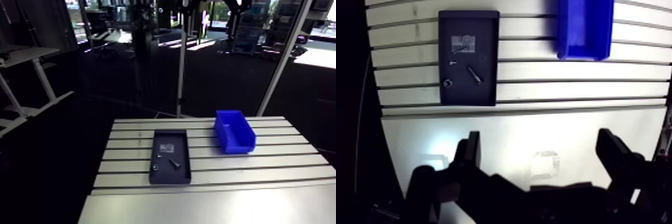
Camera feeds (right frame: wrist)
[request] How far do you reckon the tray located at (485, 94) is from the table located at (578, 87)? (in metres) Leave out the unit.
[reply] 0.225
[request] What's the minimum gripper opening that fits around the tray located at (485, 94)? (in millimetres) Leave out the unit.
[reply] 128
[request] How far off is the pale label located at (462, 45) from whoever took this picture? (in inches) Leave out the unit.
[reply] 20.1
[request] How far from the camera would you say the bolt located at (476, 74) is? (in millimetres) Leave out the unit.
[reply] 531
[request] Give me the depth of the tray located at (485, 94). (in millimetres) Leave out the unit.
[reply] 556
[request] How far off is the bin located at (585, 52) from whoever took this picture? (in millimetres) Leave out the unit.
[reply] 507
